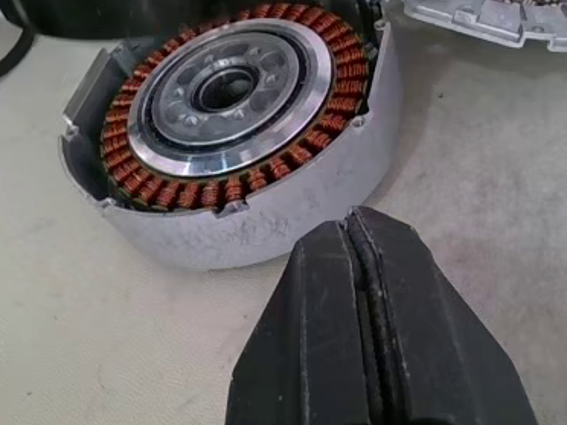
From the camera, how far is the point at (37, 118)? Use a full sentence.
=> Measured from the camera, the point at (37, 118) is 19 centimetres away.
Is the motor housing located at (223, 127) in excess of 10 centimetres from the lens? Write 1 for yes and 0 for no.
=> 1
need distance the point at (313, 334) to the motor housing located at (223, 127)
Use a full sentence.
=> The estimated distance from the motor housing located at (223, 127) to the point at (313, 334) is 8 centimetres.
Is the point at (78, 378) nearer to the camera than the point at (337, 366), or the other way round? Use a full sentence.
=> In this photo, of the point at (337, 366) and the point at (78, 378), the one closer to the camera is the point at (337, 366).
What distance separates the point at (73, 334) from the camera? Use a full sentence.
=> In camera coordinates, the point at (73, 334) has a depth of 14 centimetres.
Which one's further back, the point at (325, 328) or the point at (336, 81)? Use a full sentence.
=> Of the point at (325, 328) and the point at (336, 81), the more remote from the camera is the point at (336, 81).
